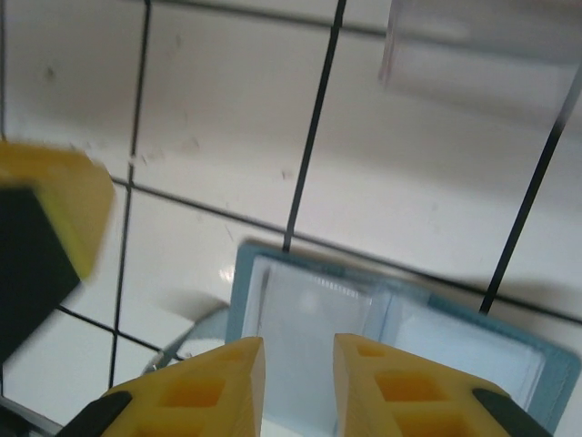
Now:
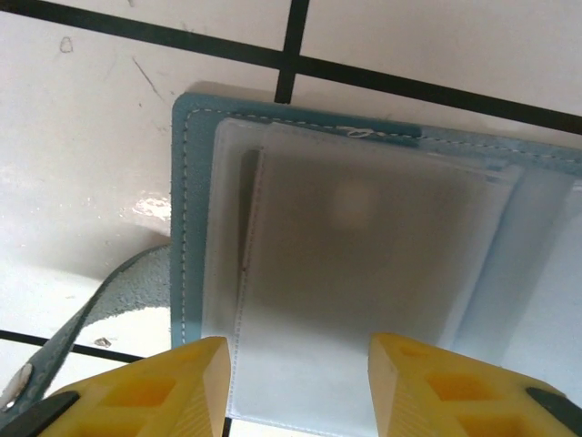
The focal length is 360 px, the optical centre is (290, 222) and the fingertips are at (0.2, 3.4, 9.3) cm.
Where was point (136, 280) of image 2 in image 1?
[211, 324]
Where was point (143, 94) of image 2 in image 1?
[226, 239]
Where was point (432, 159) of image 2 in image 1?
[348, 284]
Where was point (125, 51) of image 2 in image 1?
[222, 222]
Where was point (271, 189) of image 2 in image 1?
[275, 288]
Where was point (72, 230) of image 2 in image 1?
[185, 294]
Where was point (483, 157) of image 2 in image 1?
[376, 285]
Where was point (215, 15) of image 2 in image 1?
[260, 212]
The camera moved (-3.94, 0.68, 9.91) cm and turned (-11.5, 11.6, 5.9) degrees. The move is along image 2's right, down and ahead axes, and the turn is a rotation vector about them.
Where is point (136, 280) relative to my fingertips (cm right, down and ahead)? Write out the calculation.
In image 1: (211, 324)
Lens distortion: small, but the parallax is too slight for a reliable depth
Depth ≈ 10.7 cm
Right of the camera = (x - centre x) × depth / focal length = (136 - 290) × 10.7 / 360 = -4.6 cm
Down from the camera = (y - centre y) × depth / focal length = (280 - 222) × 10.7 / 360 = 1.7 cm
From the fingertips = (right, down, depth) - fingertips = (-4.6, 1.7, 10.7) - (0.2, 3.4, 9.3) = (-4.8, -1.7, 1.4) cm
Would the fingertips close on that exact spot? no
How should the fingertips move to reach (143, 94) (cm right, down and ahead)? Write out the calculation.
In image 1: (226, 239)
Lens distortion: small
With the camera's turn undone = (226, 239) rotated by (11.5, -11.6, -5.9) degrees = (144, 176)
Disparity in y = 176 - 94 = 82 px
Pixels from centre = 176 - 222 = -46 px
Depth = (focal length × move down - pixels from centre × move ahead) / disparity = (360 × 0.68 - (-46) × 9.91) / 82 = (244.8 - (-455.86)) / 82 = 700.66 / 82 = 8.5 cm
Right of the camera = (x - centre x) × depth / focal length = (143 - 290) × 8.5 / 360 = -3.5 cm
Down from the camera = (y - centre y) × depth / focal length = (94 - 222) × 8.5 / 360 = -3.0 cm
From the fingertips = (right, down, depth) - fingertips = (-3.5, -3.0, 8.5) - (0.2, 3.4, 9.3) = (-3.7, -6.4, -0.8) cm
Would the fingertips close on that exact spot? no
